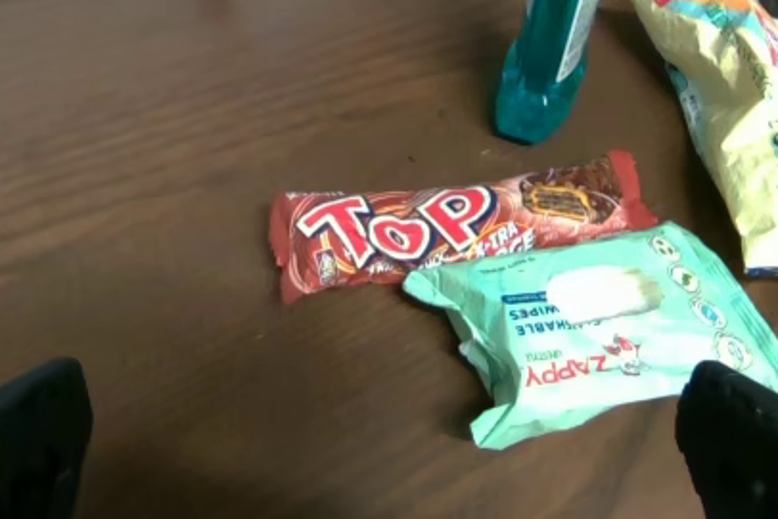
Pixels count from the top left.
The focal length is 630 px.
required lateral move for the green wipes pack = right
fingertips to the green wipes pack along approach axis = 10.3 centimetres
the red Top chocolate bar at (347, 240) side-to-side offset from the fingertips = left: 1.3 centimetres
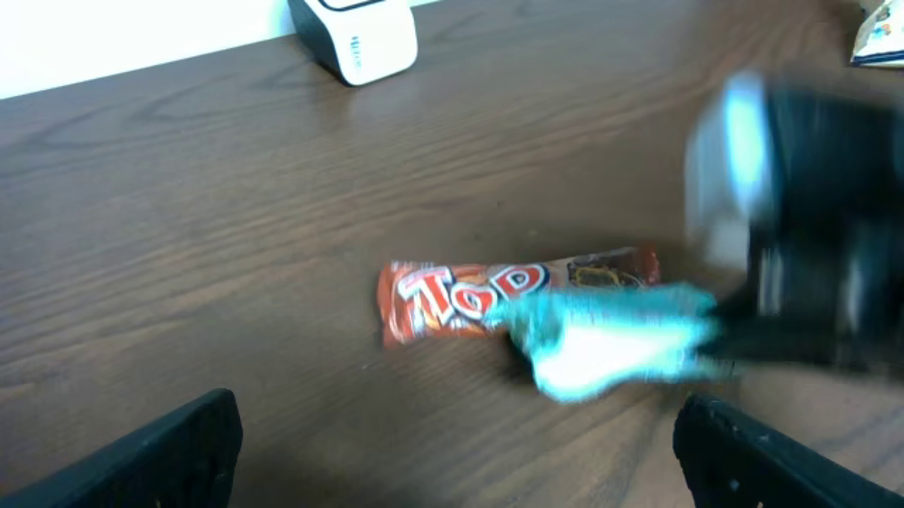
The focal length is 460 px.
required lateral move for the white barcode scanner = left
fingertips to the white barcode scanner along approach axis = 38.6 centimetres
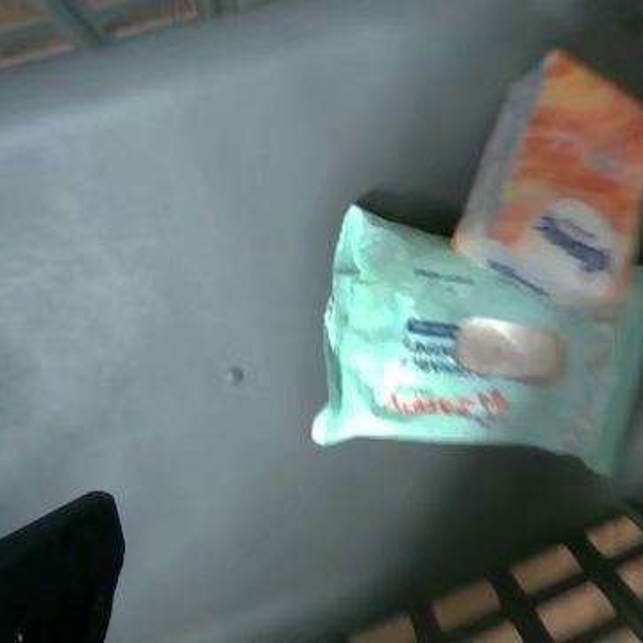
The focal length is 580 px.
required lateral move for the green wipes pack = right
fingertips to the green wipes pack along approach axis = 10.6 centimetres
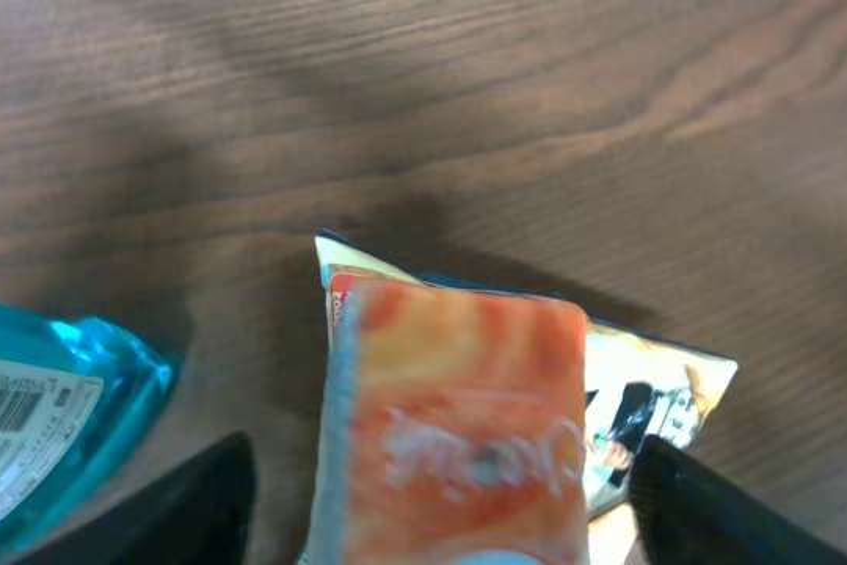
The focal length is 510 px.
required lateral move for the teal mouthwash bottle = left
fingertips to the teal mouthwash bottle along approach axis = 1.7 centimetres
